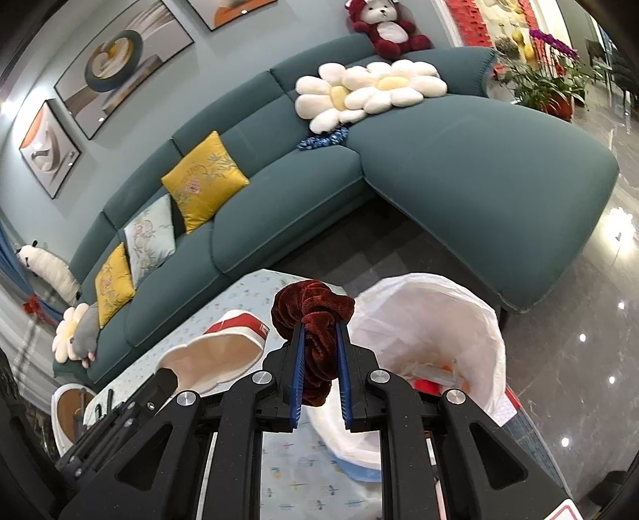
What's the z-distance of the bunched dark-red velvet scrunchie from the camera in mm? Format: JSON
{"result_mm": 112}
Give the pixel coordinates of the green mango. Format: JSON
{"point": null}
